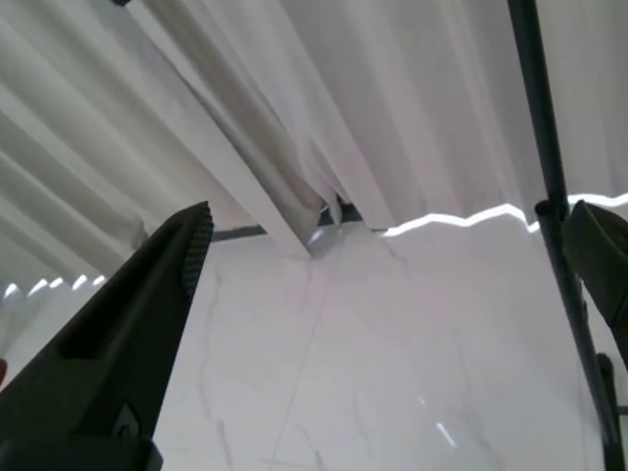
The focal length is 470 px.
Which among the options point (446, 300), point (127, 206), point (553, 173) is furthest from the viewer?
point (127, 206)

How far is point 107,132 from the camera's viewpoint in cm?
166.7

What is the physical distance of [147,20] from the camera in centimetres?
120.1

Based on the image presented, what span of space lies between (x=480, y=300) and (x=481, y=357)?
173 mm

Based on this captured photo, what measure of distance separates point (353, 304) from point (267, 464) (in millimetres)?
516

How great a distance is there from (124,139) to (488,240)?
1.266 metres

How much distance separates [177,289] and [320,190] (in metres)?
1.405

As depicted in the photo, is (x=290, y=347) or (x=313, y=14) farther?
(x=290, y=347)

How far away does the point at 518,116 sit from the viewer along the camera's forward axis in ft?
3.773

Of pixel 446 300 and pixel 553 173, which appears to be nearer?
pixel 553 173

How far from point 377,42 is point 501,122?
0.378m

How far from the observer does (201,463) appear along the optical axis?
137.6 cm

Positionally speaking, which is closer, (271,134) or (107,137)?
(271,134)

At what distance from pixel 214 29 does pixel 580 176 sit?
42.20 inches

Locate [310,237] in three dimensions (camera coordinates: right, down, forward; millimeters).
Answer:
(-9, 8, 1755)

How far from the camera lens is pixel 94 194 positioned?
2008mm

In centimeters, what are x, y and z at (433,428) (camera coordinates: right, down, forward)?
(29.2, 47.2, 112.1)

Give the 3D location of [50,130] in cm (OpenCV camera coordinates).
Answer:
(-92.5, -37.2, 172.0)

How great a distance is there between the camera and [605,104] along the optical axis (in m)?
1.079

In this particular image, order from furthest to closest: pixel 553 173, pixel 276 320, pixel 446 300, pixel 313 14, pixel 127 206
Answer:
pixel 127 206 > pixel 276 320 > pixel 446 300 > pixel 313 14 > pixel 553 173

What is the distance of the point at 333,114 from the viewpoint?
129.6 cm

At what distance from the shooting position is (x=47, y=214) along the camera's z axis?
2059 millimetres

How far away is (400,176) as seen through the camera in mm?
1458
